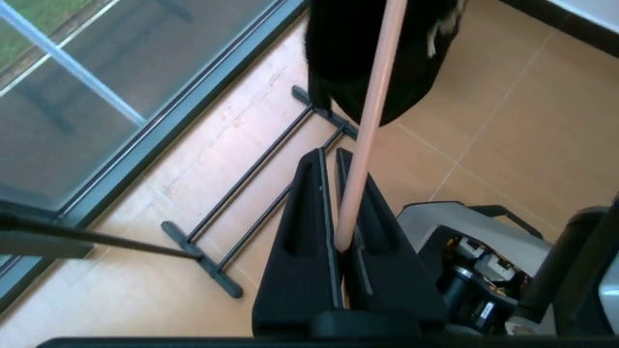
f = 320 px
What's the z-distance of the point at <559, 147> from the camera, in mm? 1172 mm.
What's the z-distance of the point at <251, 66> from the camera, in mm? 1391 mm.
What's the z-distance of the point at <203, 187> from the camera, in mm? 1232 mm.
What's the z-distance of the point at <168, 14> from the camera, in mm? 1041 mm.
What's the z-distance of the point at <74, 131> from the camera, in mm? 1041 mm.
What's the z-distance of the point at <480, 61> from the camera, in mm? 1326 mm.
